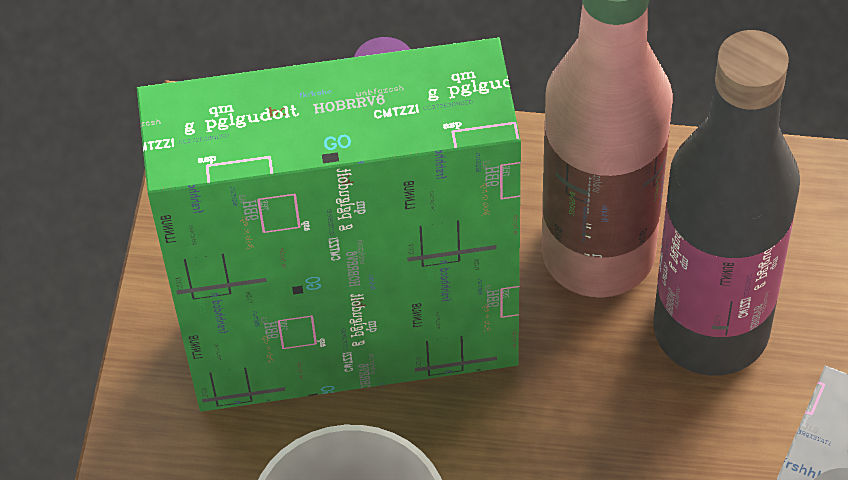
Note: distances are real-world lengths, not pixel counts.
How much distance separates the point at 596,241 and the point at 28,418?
1.129 metres

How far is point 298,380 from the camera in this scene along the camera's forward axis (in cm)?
116.2

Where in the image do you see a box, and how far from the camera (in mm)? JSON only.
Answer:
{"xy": [339, 221], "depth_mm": 1043}

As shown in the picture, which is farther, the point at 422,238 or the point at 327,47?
the point at 327,47

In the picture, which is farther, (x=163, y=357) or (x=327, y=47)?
(x=327, y=47)

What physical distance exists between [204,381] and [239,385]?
0.74 inches

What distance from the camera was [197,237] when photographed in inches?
40.82

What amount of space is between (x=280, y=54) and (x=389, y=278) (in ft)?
4.332

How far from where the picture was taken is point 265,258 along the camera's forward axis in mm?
1060

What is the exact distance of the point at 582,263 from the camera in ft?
3.866

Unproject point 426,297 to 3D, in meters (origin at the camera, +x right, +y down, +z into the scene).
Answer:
(0.001, 0.027, 1.112)

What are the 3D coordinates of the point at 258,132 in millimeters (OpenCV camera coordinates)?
(-72, -47, 1015)

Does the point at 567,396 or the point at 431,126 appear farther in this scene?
the point at 567,396

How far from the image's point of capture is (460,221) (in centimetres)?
105.8

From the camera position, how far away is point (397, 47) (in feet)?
3.776

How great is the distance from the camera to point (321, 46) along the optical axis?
7.850ft

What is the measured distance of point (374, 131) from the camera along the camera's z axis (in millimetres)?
1014

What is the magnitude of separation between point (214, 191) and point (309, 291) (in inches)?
4.00
